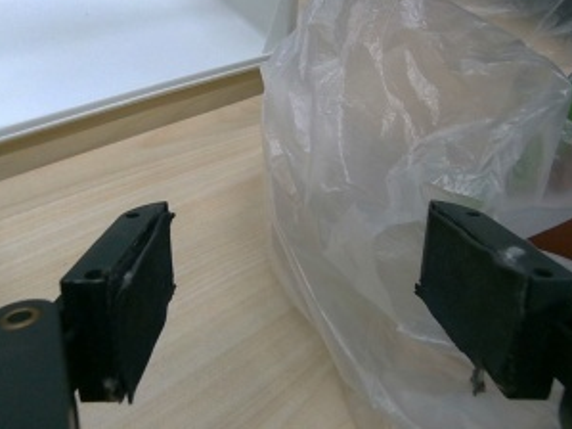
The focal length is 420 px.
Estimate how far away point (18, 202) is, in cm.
21.3
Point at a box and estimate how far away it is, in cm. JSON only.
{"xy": [4, 50], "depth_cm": 29.2}
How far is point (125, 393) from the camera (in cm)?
7.3
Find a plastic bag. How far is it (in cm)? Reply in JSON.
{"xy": [416, 104], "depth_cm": 14.4}
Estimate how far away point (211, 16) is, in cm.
37.6
